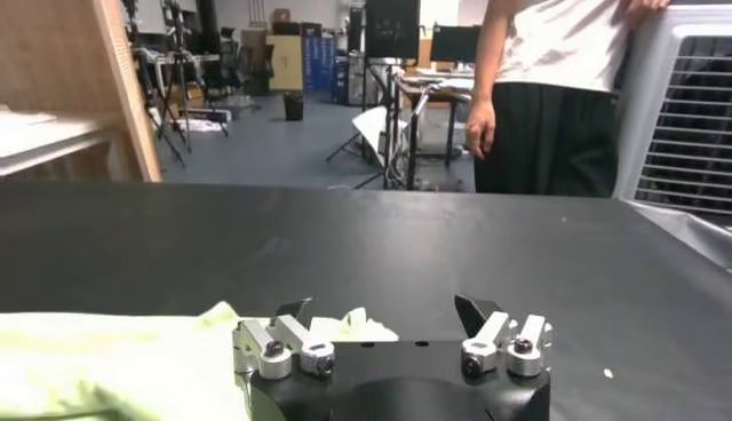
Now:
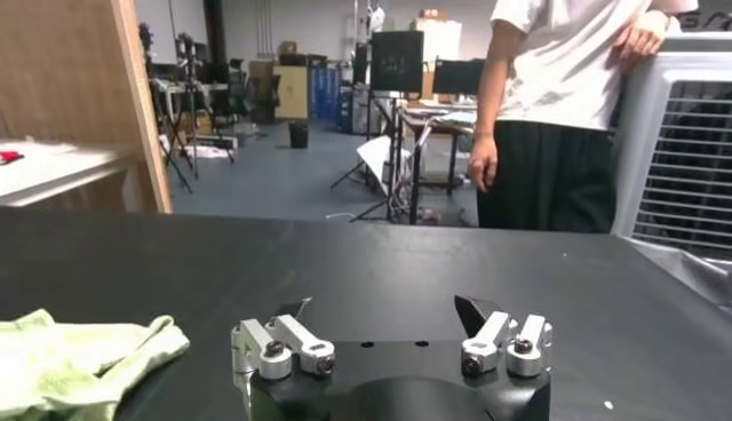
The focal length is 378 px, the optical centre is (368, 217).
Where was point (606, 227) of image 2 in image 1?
[607, 192]
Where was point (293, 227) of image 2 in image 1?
[278, 193]
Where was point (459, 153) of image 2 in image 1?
[457, 123]
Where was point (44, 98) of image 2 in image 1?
[18, 66]
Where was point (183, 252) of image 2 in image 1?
[160, 220]
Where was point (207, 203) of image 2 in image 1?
[201, 177]
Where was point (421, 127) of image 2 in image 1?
[418, 95]
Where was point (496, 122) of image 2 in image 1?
[495, 85]
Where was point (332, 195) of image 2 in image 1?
[328, 167]
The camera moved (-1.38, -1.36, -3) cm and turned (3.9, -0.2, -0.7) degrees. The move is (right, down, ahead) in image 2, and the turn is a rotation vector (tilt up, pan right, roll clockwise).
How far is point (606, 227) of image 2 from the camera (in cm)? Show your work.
Same point in image 1: (607, 192)
Lens distortion: small
With the camera's turn undone = (607, 192) rotated by (-3.9, 0.2, 0.7) degrees = (609, 221)
Parallax in y = 221 − 227 = -6 px, too small to triangulate
Estimated depth ≈ 101.7 cm
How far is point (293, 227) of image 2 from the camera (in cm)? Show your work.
Same point in image 1: (278, 193)
Lens distortion: small
With the camera's turn undone = (278, 193) rotated by (-3.9, 0.2, 0.7) degrees = (280, 218)
Parallax in x = 280 − 293 = -13 px
Pixels from centre = 280 − 368 = -88 px
Depth = (focal length × move right − pixels from centre × move ahead) ÷ parallax = (378 × (-1.38) − (-88) × (-3)) ÷ (-13) = (-521.64 − 264) ÷ (-13) = -785.64 ÷ (-13) = 60.4 cm
